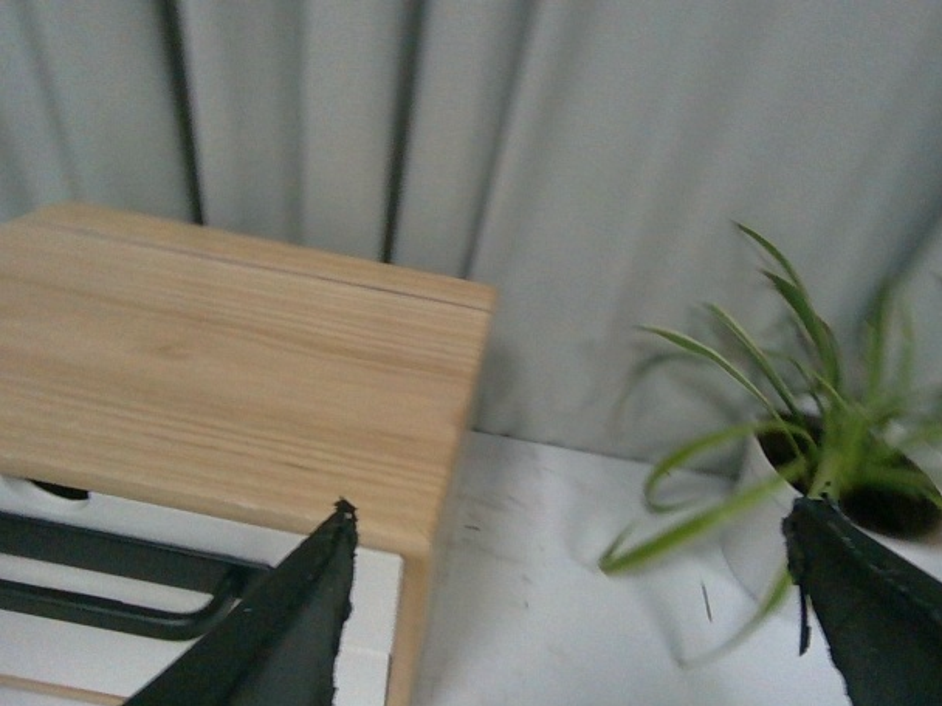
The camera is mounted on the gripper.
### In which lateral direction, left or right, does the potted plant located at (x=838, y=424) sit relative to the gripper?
Horizontally, the potted plant located at (x=838, y=424) is offset from the gripper to the right.

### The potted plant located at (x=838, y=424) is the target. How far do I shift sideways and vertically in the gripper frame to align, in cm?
Aligning the claw with the potted plant located at (x=838, y=424) in the end effector's frame takes 24.5 centimetres right and 18.8 centimetres down.

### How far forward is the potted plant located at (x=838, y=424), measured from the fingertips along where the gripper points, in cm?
The remaining forward travel before the fingers are even with the potted plant located at (x=838, y=424) is 30.2 centimetres.

